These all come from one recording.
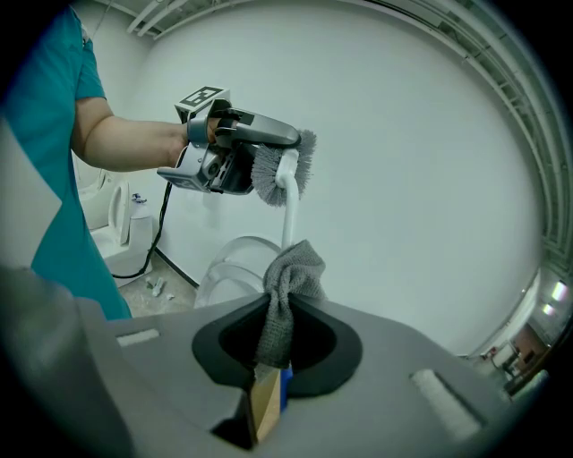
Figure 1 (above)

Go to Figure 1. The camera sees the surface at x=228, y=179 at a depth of 19.7 cm.
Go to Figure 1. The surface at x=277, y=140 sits 15.0 cm from the camera.
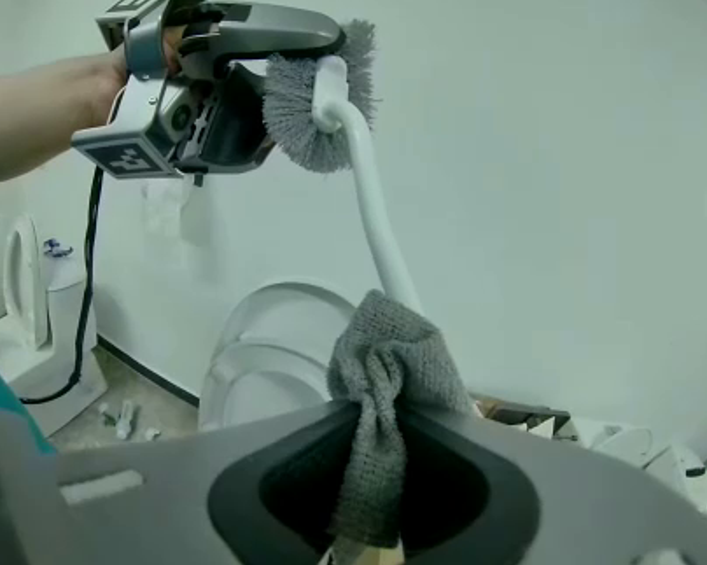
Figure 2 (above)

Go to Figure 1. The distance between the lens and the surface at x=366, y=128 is 46.6 cm.
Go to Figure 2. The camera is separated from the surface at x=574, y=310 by 57.6 cm.
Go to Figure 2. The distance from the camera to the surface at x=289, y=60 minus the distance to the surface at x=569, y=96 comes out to -26.8 cm.
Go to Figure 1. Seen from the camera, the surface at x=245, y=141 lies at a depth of 15.7 cm.
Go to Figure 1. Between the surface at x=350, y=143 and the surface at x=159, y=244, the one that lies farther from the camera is the surface at x=159, y=244.
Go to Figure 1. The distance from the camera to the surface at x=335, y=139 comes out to 51.6 cm.
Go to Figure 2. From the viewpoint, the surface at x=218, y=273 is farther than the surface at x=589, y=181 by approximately 29.3 cm.
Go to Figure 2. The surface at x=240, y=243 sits 70.4 cm from the camera.
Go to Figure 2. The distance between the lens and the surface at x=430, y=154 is 54.2 cm.
